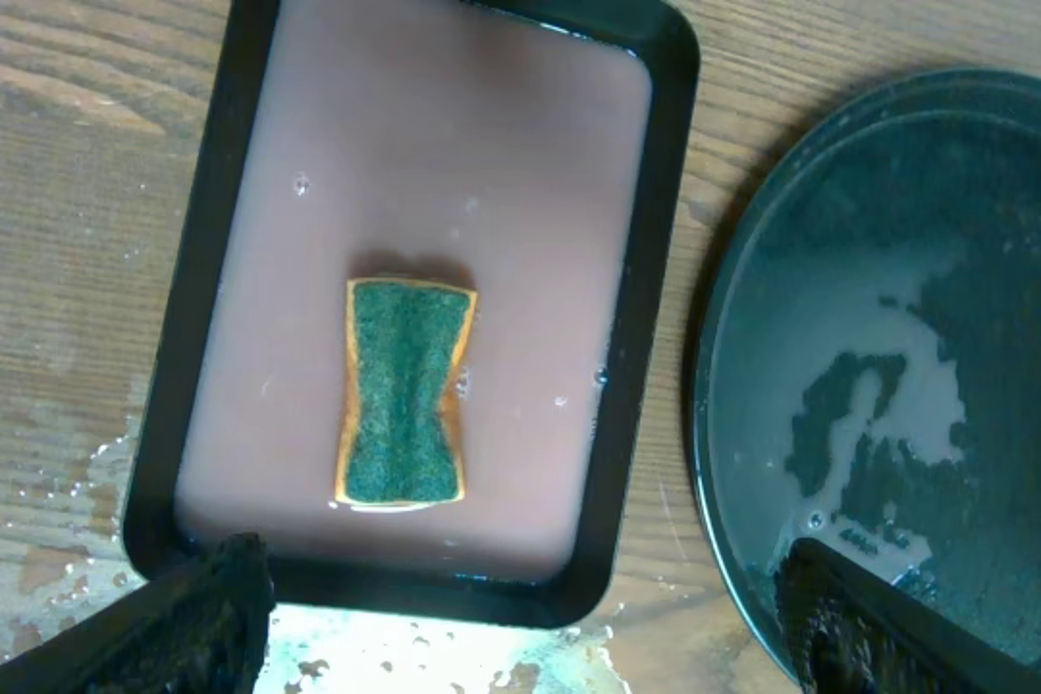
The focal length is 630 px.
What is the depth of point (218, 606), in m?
0.081
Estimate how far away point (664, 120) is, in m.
0.294
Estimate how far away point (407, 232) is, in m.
0.275
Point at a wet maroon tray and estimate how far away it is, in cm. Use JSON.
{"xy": [251, 270], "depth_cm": 26.1}
